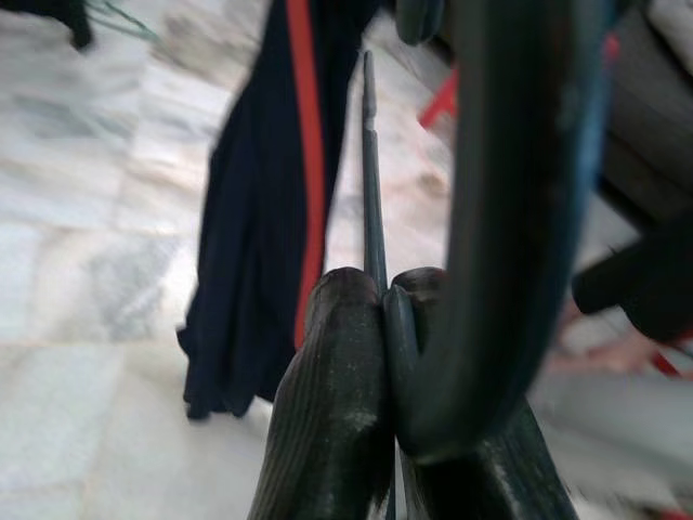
Of the pair pixel (105, 296) and pixel (217, 347), the one farther out is pixel (105, 296).
Of the pair pixel (39, 430) and pixel (494, 180), the one farther out is pixel (39, 430).
Of the pair pixel (547, 159) and pixel (119, 189), the one farther out is pixel (119, 189).
The camera sees pixel (165, 314) at a depth of 821 mm.
From pixel (494, 180) to pixel (119, 189) it is 1019 mm.
